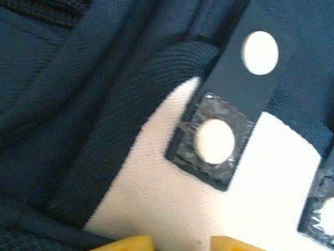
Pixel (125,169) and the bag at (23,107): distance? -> ~1.2 inches
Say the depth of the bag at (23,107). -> ~3.3 inches
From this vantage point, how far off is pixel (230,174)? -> ~3.9 inches
